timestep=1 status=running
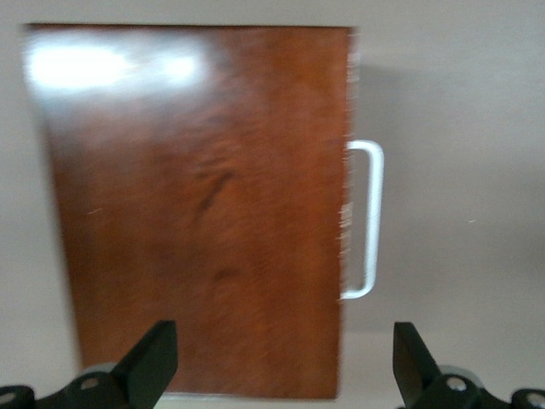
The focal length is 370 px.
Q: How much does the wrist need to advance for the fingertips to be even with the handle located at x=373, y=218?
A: 37.5 cm
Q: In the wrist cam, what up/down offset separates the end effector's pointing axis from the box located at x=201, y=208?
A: up: 4.3 cm
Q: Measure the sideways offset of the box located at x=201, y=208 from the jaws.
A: left: 8.1 cm
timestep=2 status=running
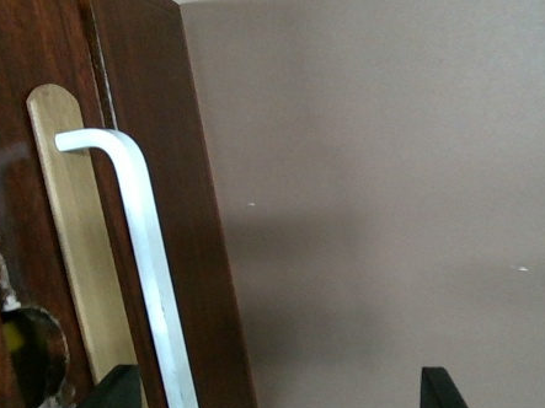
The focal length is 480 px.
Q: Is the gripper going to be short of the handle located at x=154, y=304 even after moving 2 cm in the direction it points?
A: yes
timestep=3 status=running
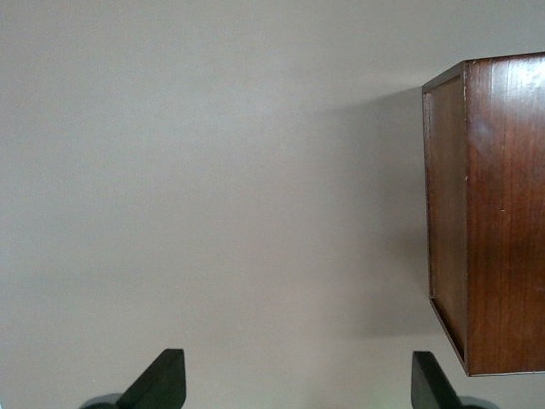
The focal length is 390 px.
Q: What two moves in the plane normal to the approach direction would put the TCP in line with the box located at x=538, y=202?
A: right: 23.1 cm, then up: 6.6 cm
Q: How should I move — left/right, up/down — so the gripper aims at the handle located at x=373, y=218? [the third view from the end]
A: right: 10.6 cm, then up: 0.4 cm
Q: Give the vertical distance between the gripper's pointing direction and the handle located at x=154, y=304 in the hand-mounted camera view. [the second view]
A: up: 2.0 cm
